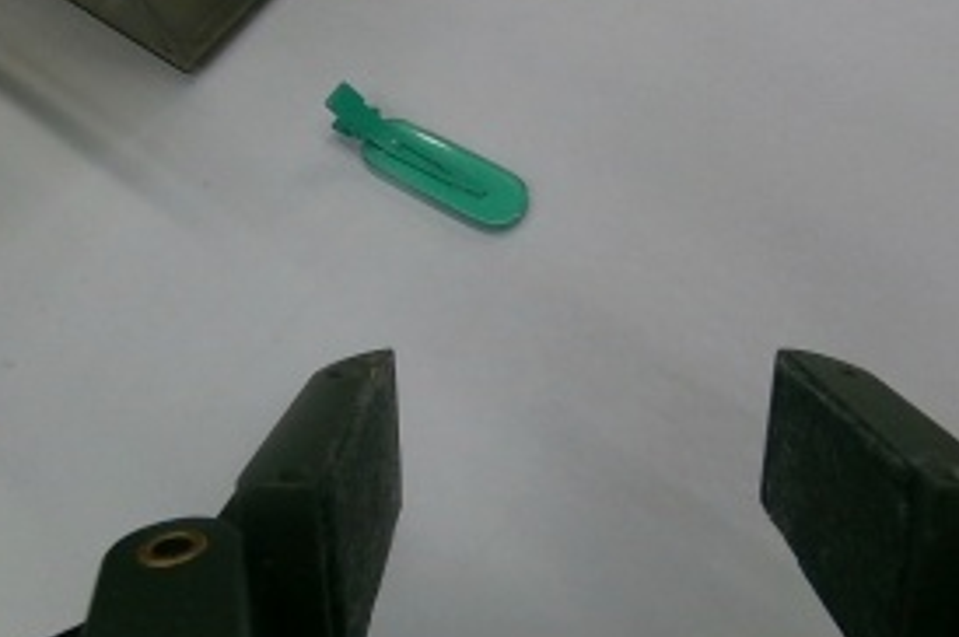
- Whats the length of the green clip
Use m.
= 0.05
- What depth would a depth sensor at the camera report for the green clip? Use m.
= 0.18
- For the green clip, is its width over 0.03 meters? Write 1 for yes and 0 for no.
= 0
